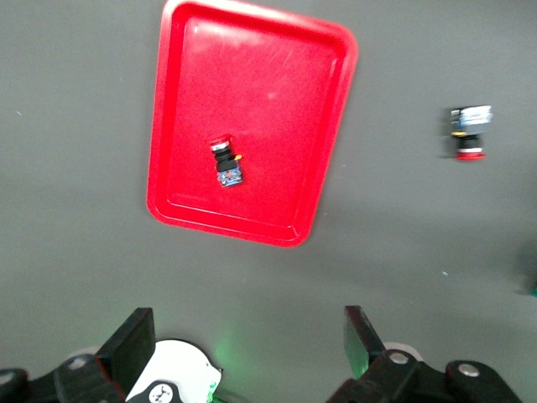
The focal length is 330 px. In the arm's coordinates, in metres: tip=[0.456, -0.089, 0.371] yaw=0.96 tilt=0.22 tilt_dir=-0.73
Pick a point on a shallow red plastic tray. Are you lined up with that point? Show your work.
Shallow red plastic tray: pixel (184, 101)
Spot straight below the gripper: (270, 171)
Error right in the image: about -0.127 m
Error up in the image: about 0.112 m
Image right, in the arm's axes = (cos(yaw), sin(yaw)) = (cos(0.96), sin(0.96)) = (0.574, 0.819)
Image up, in the arm's axes = (-sin(yaw), cos(yaw)) = (-0.819, 0.574)
Move = error right * image right + error up * image up = -0.127 * (0.574, 0.819) + 0.112 * (-0.819, 0.574) = (-0.165, -0.040) m
Goal = tip + move = (0.456, -0.089) + (-0.165, -0.040) = (0.291, -0.129) m
Distance to move = sqrt((-0.165)^2 + (-0.040)^2) = 0.170 m
Lined up (within 0.02 m)? 0.170 >= 0.02, so no
